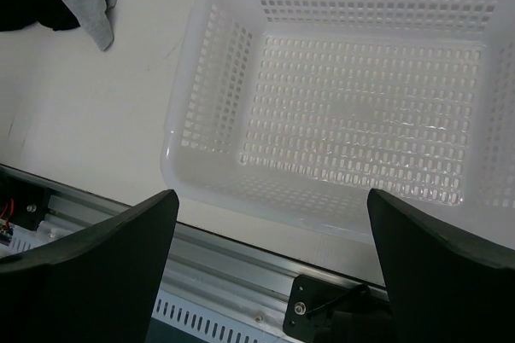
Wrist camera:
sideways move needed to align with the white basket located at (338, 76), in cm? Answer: 8.0 right
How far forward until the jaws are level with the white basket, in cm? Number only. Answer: 25.4
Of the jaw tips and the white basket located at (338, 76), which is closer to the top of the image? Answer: the white basket located at (338, 76)
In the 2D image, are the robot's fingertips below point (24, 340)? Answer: no
